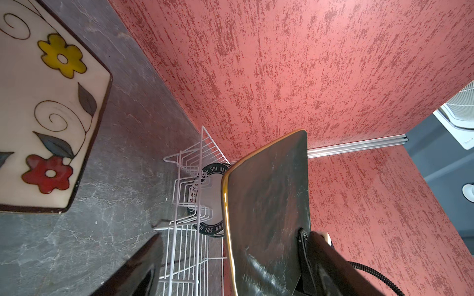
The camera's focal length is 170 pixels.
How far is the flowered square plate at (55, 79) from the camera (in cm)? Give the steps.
Actual size ≈ 22.4 cm
Opposite edges: (55, 18), (55, 212)
Size in pixels = 212 − 18 = 194 px
Distance from the camera = focal length × actual size ÷ size in pixels = 170 × 22.4 ÷ 194 = 19.6 cm
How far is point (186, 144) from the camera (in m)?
0.549
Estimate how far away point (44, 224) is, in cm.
18.6
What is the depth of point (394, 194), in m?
0.745
